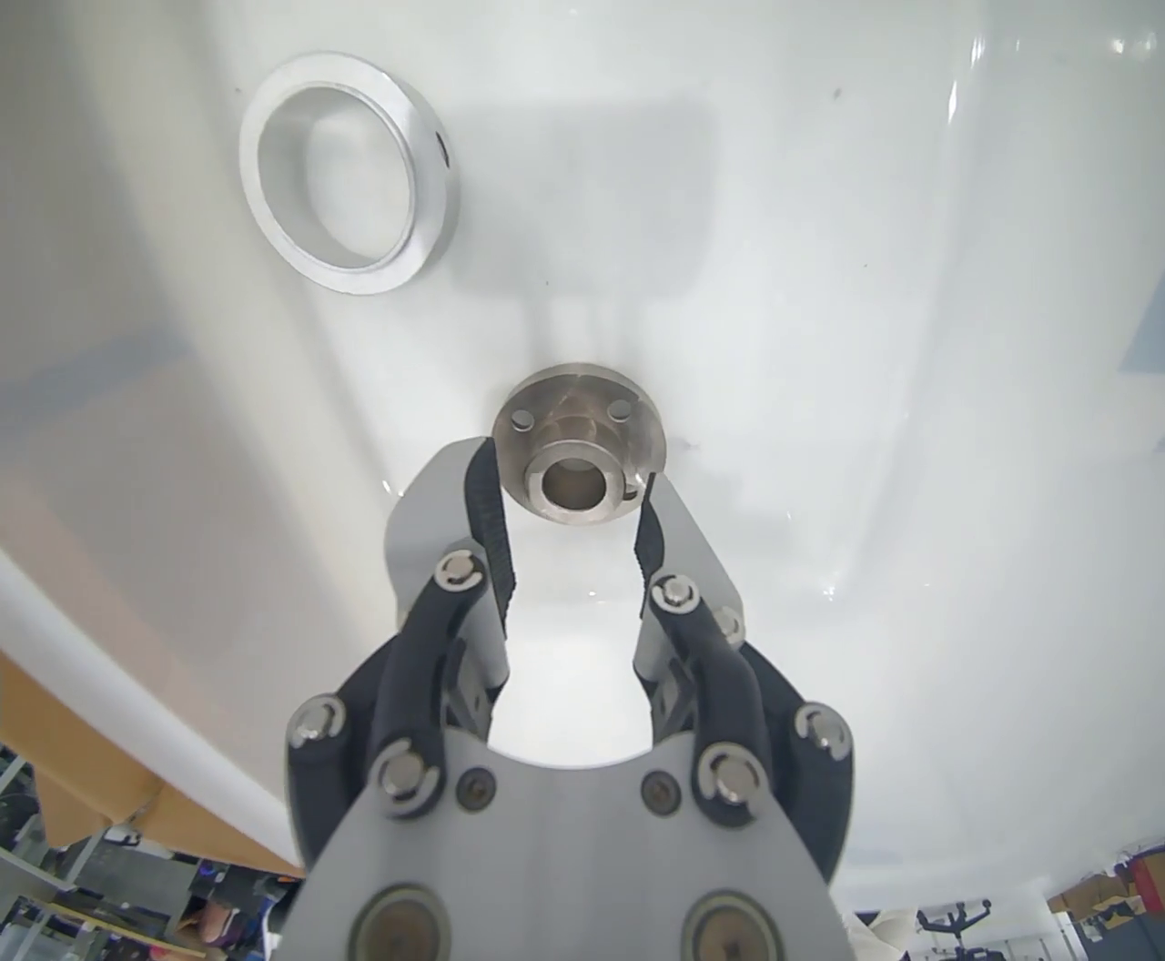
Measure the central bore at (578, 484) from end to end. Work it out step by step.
True size: about 1.8 cm
Opposite edges: (542, 484), (605, 484)
Apparent size = 605 - 542 = 63 px
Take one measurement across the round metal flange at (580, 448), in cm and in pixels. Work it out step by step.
True size: about 4.8 cm
Opposite edges: (565, 365), (594, 523)
Apparent size = sqrt((594 - 565)^2 + (523 - 365)^2) = 161 px
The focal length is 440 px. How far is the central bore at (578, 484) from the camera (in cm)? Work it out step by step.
Depth = focal length * true size / apparent size = 440 * 1.8 / 63 = 12.6 cm
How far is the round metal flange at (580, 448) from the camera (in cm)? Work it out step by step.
Depth = focal length * true size / apparent size = 440 * 4.8 / 161 = 13.1 cm
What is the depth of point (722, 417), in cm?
13.8
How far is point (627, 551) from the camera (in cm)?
17.2
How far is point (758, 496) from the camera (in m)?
0.153
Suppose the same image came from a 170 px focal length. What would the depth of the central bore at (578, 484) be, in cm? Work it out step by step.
Depth = focal length * true size / apparent size = 170 * 1.8 / 63 = 4.9 cm
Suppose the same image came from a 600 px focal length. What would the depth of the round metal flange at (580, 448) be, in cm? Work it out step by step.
Depth = focal length * true size / apparent size = 600 * 4.8 / 161 = 17.9 cm
